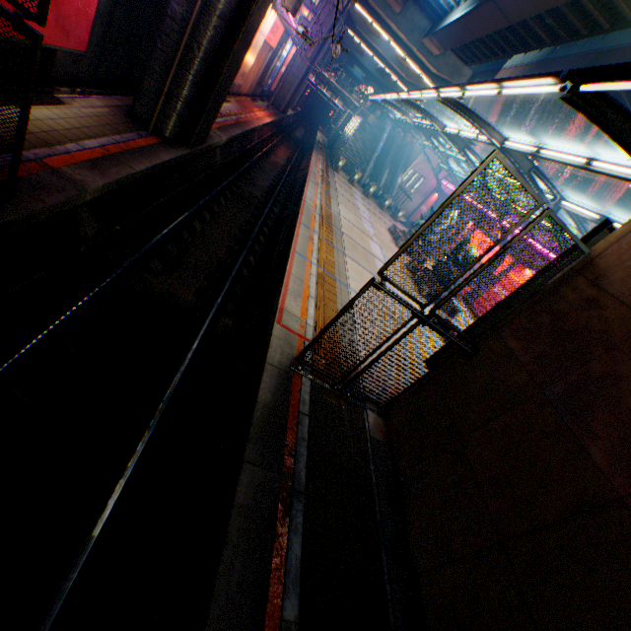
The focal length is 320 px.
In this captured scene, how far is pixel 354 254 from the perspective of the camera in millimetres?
14852

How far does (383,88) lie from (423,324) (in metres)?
76.6

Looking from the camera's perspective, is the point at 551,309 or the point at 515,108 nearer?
the point at 551,309

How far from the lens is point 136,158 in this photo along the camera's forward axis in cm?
832

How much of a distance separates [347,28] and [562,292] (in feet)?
180

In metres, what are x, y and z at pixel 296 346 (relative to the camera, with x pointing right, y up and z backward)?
(-0.43, -0.69, -7.00)

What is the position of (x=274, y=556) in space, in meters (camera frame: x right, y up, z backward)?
(-0.49, -2.89, -3.79)

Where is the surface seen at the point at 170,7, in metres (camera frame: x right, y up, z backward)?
(-3.90, 8.27, -8.47)

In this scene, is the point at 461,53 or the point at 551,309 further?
the point at 461,53

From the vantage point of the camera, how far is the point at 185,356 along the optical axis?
6086 millimetres

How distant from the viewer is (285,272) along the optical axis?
9.27m

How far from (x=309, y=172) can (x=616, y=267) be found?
20.7 m

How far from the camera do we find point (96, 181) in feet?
21.6

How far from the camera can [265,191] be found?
675 inches

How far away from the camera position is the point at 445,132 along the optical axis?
17328 mm

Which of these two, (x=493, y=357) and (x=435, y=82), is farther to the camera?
(x=435, y=82)

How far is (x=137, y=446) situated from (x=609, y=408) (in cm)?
623

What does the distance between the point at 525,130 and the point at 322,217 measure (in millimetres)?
28792

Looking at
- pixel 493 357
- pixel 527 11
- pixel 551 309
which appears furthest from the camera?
pixel 527 11

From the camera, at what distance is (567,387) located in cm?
439

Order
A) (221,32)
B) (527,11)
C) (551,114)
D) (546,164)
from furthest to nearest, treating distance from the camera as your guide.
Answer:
(546,164), (551,114), (527,11), (221,32)

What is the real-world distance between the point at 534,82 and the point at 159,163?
906cm

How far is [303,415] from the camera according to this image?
5.66 metres
